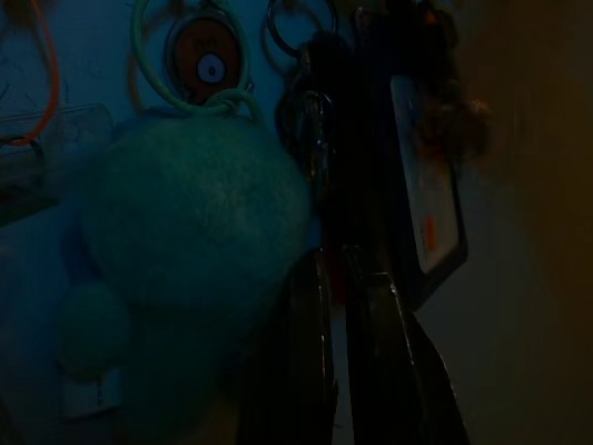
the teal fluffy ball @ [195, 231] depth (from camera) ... 92 mm
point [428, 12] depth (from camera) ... 151 mm
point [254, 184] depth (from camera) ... 100 mm
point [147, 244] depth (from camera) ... 94 mm
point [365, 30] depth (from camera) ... 142 mm
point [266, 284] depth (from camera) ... 98 mm
